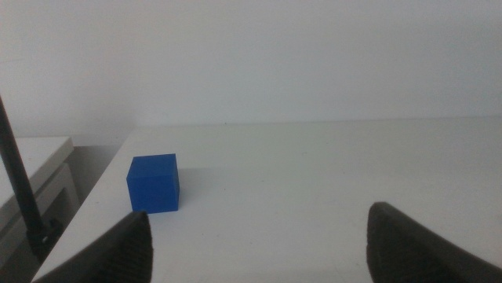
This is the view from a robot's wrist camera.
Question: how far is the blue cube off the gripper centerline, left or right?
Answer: left 11.3 cm

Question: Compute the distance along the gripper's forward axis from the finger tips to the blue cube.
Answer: 25.7 cm

